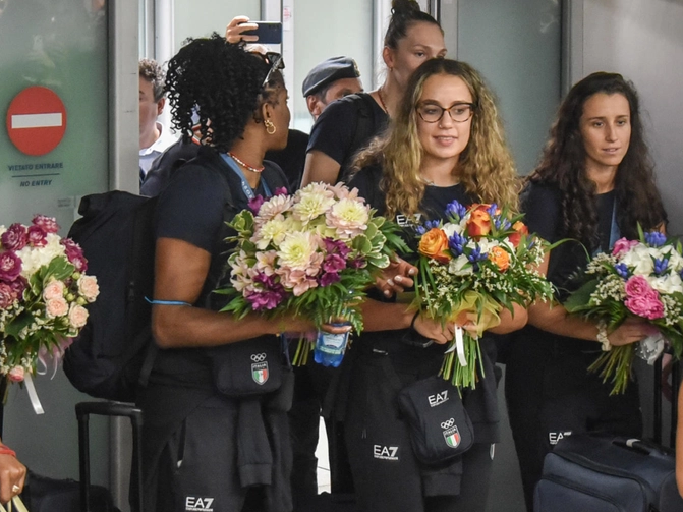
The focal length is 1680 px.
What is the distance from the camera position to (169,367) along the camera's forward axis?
4.53 m

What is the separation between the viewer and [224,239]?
4488 millimetres

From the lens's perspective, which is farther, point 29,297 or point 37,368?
point 37,368

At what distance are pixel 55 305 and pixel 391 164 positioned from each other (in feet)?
3.69

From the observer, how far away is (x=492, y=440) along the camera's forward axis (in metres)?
4.66

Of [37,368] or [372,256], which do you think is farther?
[37,368]

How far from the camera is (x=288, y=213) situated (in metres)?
4.38

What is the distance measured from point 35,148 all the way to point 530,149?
6.91ft

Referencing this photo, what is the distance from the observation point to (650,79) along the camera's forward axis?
6.17m

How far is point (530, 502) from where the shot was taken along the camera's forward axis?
5324 millimetres

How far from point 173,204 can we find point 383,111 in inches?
60.6

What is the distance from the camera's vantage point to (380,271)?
448 centimetres

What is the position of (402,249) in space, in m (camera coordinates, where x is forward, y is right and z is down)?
(4.55, 0.17, -0.02)

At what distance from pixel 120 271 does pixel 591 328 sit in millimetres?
1402

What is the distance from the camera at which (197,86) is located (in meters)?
4.61

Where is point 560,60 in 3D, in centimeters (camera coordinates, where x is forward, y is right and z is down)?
(686, 89, -80)

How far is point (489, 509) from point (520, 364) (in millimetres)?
1588

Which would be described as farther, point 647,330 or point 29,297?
point 647,330

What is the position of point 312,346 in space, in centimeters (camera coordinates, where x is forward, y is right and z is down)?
(451, -8, 24)

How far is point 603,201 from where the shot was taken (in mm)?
5250

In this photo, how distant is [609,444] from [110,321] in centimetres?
150
